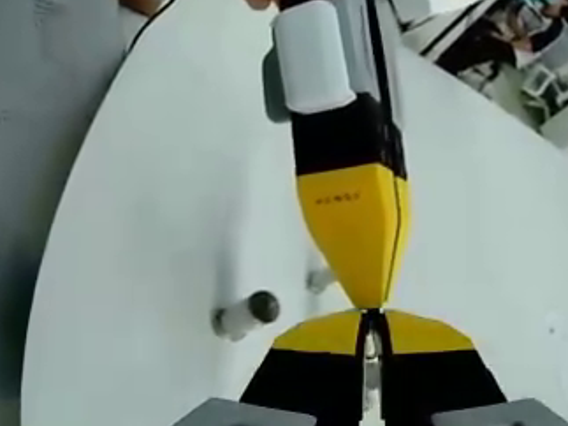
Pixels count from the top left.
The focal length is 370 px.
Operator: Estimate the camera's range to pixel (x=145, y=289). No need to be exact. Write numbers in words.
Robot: twenty-four centimetres
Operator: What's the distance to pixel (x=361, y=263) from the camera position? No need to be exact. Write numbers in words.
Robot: ten centimetres
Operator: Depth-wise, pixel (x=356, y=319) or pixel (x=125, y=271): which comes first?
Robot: pixel (x=356, y=319)
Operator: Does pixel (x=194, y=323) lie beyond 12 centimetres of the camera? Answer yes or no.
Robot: yes
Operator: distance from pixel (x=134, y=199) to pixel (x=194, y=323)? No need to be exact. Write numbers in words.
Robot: ten centimetres
